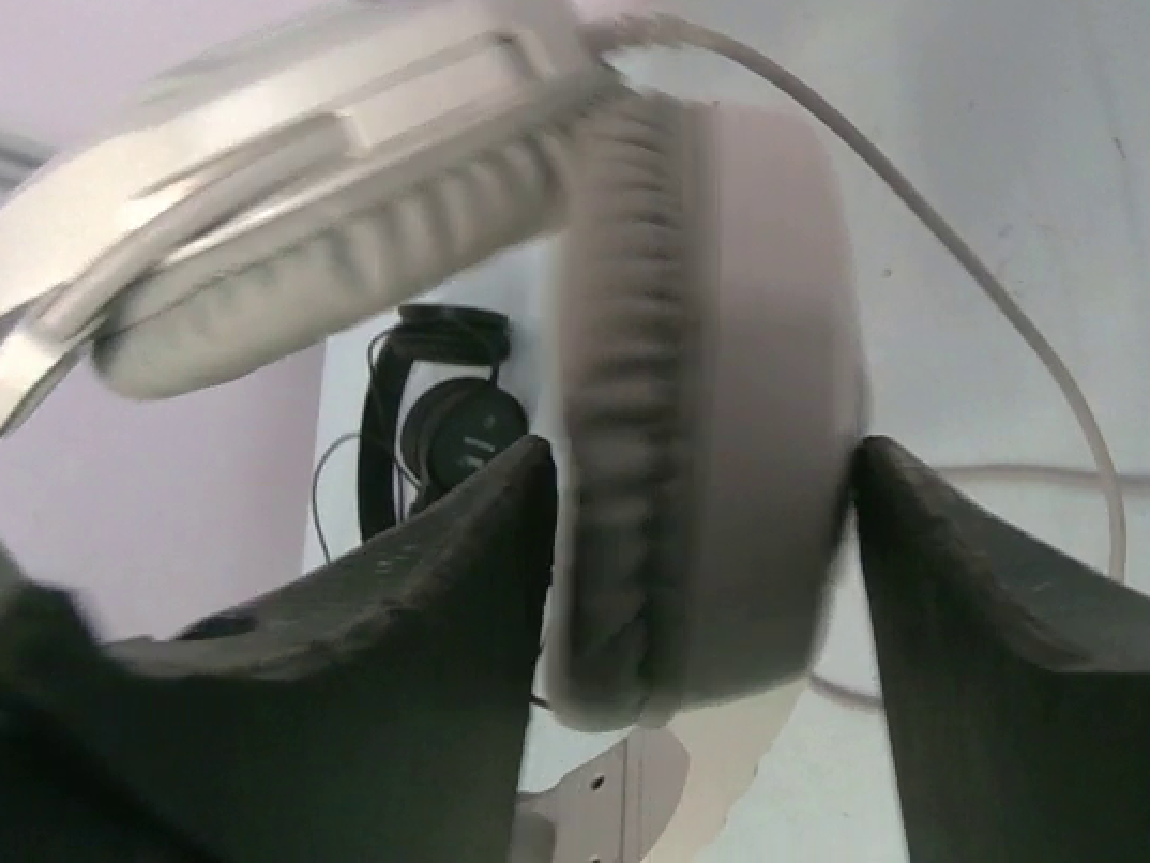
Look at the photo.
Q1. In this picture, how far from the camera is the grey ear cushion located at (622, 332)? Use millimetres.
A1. 123 millimetres.

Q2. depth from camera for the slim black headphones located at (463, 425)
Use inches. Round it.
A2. 20 inches.

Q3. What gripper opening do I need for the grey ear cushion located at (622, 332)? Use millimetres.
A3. 16 millimetres.

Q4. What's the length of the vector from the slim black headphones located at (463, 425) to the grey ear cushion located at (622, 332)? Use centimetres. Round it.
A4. 41 centimetres.

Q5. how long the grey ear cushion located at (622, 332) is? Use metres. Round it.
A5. 0.09 metres.

